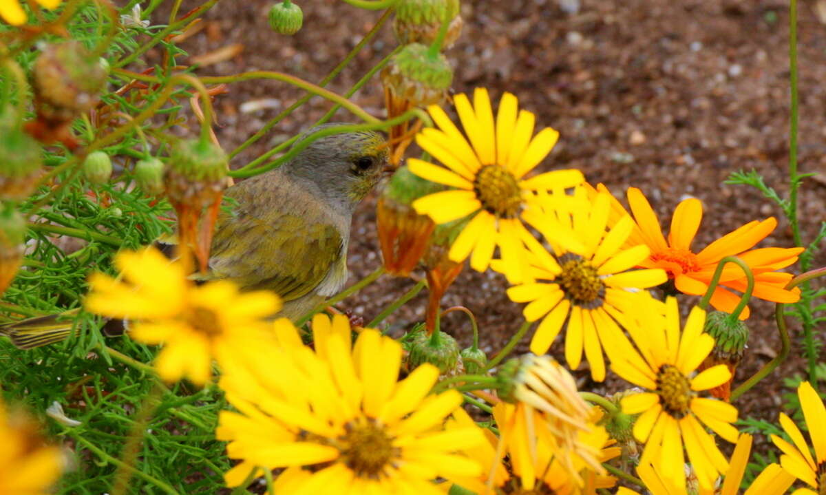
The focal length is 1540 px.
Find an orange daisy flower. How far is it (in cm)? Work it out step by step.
Location: (710, 255)
Edge pixels: (596, 188), (800, 292)
Apparent size = √((800 − 596)² + (292 − 188)²) = 229 px
Actual size ≈ 6.2 cm
Depth = focal length × actual size / apparent size = 1540 × 6.2 / 229 = 41.7 cm
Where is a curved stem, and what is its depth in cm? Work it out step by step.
Location: (297, 83)
Edge pixels: (202, 77), (379, 122)
Apparent size = √((379 − 202)² + (122 − 77)²) = 183 px
Actual size ≈ 4.0 cm
Depth = focal length × actual size / apparent size = 1540 × 4.0 / 183 = 33.7 cm
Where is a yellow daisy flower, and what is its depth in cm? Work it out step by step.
Location: (486, 176)
Edge pixels: (482, 89), (511, 281)
Apparent size = √((511 − 482)² + (281 − 89)²) = 194 px
Actual size ≈ 4.3 cm
Depth = focal length × actual size / apparent size = 1540 × 4.3 / 194 = 34.1 cm
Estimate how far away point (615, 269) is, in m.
0.37
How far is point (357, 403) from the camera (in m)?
0.32
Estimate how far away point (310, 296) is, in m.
0.53
